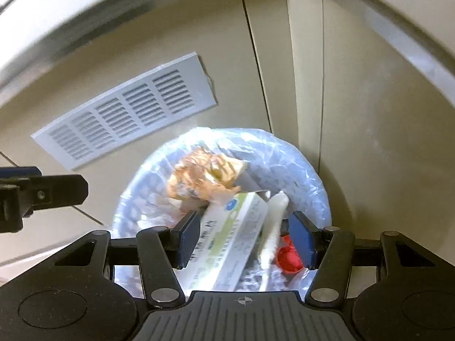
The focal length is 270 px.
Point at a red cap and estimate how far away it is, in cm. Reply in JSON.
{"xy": [287, 257], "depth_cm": 28.0}
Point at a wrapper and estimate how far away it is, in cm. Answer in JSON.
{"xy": [205, 177], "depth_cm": 30.3}
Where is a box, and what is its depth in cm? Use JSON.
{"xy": [230, 234], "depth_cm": 26.6}
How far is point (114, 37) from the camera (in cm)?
22.2
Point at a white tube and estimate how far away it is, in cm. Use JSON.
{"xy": [274, 227], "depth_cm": 29.9}
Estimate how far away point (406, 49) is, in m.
0.117
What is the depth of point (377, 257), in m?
0.081
